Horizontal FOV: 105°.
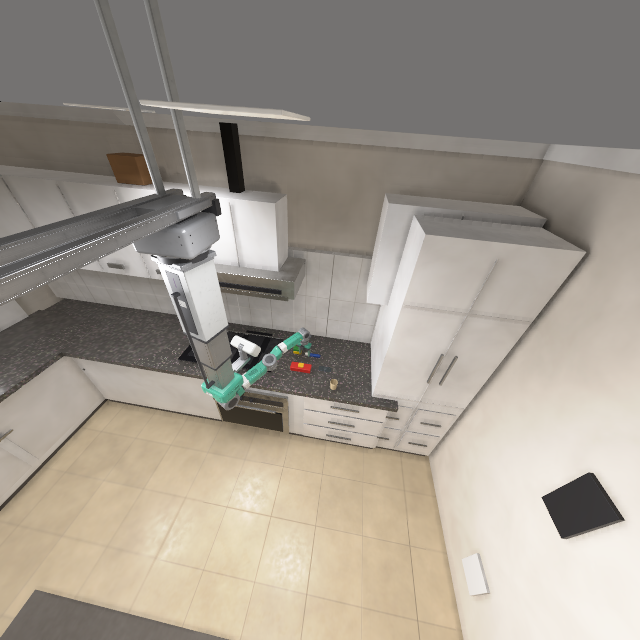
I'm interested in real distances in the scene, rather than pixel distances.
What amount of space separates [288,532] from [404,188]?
290.4cm

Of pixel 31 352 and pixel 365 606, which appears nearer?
pixel 365 606

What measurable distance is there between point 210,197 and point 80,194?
163.5 centimetres

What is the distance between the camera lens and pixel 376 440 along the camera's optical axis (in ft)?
8.156

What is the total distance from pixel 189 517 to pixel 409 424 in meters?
2.092

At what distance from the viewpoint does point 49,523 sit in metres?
1.994

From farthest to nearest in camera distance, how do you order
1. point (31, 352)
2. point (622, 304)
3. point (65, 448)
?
point (65, 448), point (31, 352), point (622, 304)

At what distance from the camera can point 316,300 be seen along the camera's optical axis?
238.1cm

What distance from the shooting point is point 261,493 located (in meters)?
2.246

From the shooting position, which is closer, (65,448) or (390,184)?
(390,184)

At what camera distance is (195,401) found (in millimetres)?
2560

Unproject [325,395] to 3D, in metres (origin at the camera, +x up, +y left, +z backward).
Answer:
(-0.647, -0.047, -2.071)

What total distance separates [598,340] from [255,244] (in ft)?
6.494

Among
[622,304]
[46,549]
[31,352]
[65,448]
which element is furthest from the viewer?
[65,448]

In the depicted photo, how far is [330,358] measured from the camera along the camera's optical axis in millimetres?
2410

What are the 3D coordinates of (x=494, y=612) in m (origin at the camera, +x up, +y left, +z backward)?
(-1.731, -1.032, -1.431)

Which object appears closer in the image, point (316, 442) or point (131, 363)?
point (131, 363)

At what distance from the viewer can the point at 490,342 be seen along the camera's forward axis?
5.130ft

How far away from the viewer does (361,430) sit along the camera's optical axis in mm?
2375

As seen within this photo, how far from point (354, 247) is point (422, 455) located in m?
2.281

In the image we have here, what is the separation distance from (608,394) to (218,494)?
9.097 feet

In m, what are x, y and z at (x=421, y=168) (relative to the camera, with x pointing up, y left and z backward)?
(1.049, -0.703, -1.675)

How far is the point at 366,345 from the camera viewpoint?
258.8cm
